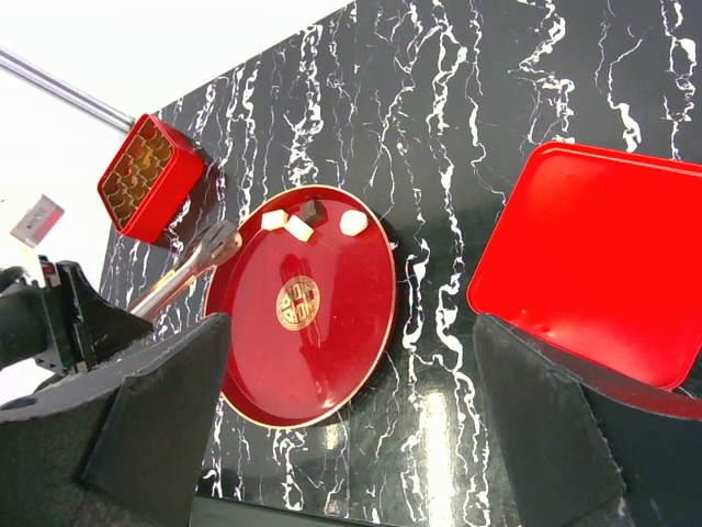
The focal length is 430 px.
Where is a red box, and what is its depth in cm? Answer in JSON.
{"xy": [145, 186], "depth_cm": 75.1}
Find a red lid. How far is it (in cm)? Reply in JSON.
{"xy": [590, 264], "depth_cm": 38.0}
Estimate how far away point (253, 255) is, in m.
0.617
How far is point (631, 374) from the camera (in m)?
0.343
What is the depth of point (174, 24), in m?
0.727
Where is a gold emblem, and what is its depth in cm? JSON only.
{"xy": [298, 296], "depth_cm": 54.8}
